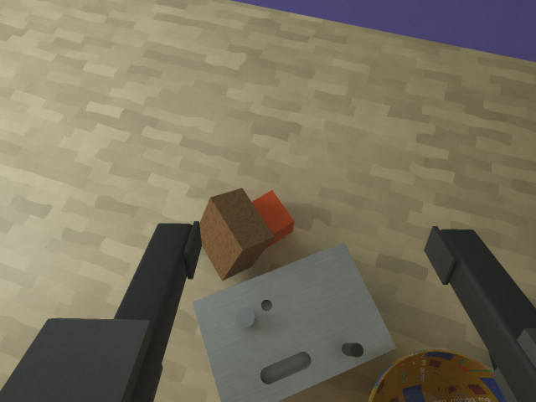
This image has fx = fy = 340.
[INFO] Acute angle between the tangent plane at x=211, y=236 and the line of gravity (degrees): 28
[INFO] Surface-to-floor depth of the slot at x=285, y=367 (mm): 24
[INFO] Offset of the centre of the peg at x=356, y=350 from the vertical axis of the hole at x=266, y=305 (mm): 95
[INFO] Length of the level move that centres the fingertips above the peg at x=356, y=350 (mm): 71
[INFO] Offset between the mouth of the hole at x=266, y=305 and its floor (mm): 16
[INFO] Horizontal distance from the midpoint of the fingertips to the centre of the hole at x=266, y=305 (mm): 25
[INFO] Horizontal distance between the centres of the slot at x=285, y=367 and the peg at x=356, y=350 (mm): 66
